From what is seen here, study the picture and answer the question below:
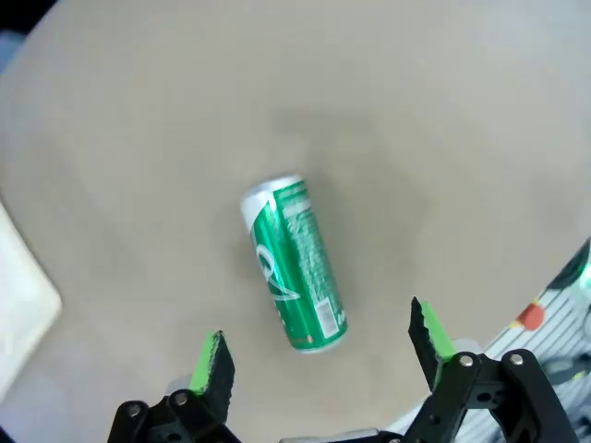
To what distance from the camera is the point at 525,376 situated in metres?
0.078

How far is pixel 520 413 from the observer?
74mm

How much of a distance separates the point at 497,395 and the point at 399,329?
0.173 meters

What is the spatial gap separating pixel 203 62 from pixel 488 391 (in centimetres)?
25.8

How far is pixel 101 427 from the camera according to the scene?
26.2 centimetres

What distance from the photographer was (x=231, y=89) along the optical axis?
0.747 feet

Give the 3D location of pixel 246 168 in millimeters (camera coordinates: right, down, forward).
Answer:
(-32, -43, 238)

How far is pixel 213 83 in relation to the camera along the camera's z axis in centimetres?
22.7

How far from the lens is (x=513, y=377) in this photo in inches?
3.14

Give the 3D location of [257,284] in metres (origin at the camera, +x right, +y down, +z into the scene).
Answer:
(-0.025, 0.042, 0.250)

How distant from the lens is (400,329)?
25.4 centimetres

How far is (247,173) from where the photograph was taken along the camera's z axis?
0.238 metres

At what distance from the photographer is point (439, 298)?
0.250m

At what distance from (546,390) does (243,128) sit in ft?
0.757

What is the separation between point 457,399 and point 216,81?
238mm

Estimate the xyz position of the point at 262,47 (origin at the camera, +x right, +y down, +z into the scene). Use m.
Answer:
(-0.021, -0.133, 0.222)

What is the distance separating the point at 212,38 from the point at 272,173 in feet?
0.378
